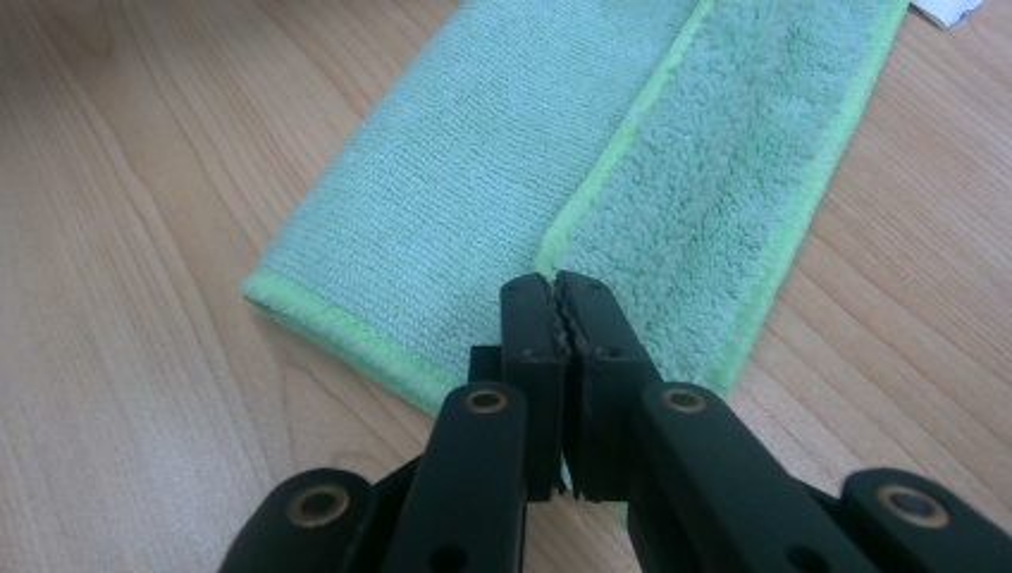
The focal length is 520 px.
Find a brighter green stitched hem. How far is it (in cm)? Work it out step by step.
Position in the image: (321, 321)
Edge pixels: (338, 355), (359, 320)
Apparent size = √((359 - 338)² + (355 - 320)²) = 41 px
Physical size ≈ 1.0 cm
Distance from the camera = focal length · physical size / apparent size = 520 · 1.0 / 41 = 12.7 cm
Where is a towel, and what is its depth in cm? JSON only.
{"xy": [602, 137], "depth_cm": 15.3}
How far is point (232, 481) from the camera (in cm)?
12.3
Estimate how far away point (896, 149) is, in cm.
15.0
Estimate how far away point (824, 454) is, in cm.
11.8
